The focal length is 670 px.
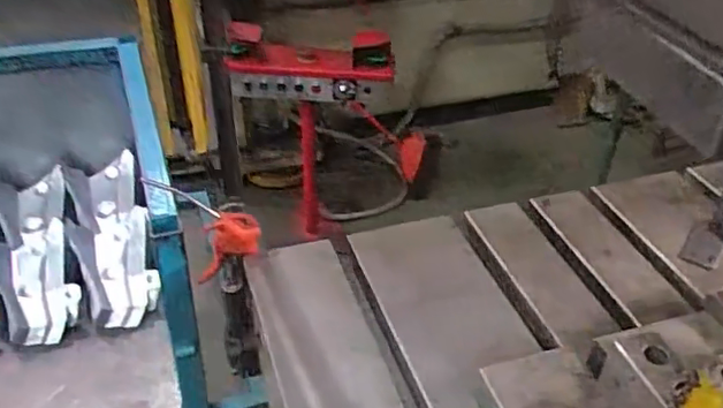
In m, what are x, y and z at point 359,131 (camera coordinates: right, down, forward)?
(-0.006, -0.249, 2.323)

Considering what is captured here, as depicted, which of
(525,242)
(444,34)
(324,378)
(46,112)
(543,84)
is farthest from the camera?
(543,84)

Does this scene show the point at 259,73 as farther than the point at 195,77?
Yes

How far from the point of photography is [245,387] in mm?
1059

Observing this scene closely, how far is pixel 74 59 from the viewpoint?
1.174 m

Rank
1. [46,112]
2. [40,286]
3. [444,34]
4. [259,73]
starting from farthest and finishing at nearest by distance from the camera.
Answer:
[444,34] > [259,73] > [46,112] > [40,286]

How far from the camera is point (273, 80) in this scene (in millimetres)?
1727

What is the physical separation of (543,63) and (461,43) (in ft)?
1.082

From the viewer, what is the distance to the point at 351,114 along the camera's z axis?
2288 millimetres

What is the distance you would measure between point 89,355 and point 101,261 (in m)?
0.166

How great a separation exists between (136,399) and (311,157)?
53.37 inches

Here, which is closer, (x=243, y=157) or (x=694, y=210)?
(x=694, y=210)

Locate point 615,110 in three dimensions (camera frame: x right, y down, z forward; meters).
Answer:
(0.876, -0.324, 2.316)

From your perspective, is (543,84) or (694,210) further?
(543,84)

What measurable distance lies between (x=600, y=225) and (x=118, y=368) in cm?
79.1

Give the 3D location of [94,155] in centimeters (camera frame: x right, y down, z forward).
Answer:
(-50.8, -9.3, 127.8)

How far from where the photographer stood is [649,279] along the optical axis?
0.806m

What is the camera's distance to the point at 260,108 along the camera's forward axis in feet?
7.375

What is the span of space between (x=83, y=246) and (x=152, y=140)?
227mm

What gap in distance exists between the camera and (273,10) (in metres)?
1.979

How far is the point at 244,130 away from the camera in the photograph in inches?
88.79

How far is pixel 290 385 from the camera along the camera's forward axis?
26.82 inches

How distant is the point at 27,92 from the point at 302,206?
1.132 metres
